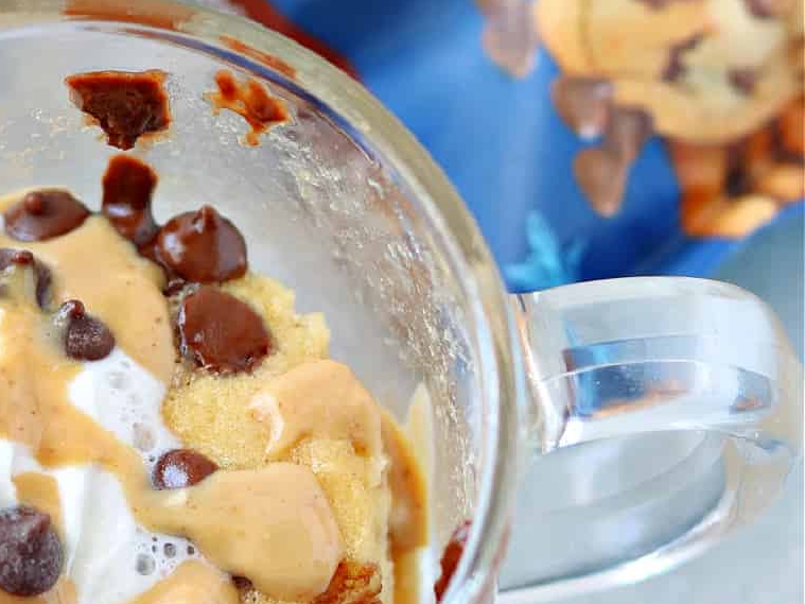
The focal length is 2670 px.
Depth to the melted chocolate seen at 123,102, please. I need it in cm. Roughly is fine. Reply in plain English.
Estimated at 31 cm.

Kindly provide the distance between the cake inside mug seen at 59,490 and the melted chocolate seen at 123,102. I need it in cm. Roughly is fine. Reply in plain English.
Around 5 cm, point to point.

